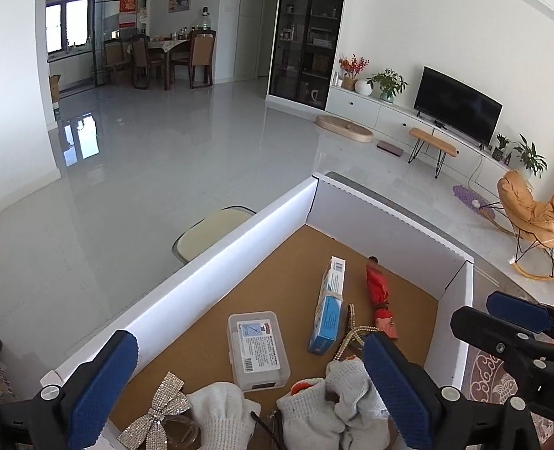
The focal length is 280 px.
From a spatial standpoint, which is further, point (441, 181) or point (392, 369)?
point (441, 181)

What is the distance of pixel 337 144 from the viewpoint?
8.122 ft

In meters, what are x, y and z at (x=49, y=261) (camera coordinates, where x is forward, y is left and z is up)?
(0.961, 1.030, -0.142)

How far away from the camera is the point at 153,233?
124.8cm

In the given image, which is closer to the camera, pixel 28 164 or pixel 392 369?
pixel 392 369

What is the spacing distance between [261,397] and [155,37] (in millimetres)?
5212

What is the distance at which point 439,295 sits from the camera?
425 mm

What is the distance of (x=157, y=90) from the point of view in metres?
3.52

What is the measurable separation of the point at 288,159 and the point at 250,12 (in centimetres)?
339.9

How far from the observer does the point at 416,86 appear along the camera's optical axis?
2409mm

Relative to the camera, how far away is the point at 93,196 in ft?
4.55

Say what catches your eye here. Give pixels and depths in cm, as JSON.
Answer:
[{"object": "white corrugated-card box", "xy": [219, 253], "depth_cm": 29.9}]

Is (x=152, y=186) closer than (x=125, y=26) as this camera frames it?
Yes

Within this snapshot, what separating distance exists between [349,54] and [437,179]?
5.391 feet

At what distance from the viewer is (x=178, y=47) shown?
10.926ft

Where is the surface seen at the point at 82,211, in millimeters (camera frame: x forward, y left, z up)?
(1275, 1061, 102)

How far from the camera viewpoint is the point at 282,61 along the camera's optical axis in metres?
3.07

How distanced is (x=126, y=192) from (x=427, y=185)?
7.403 feet
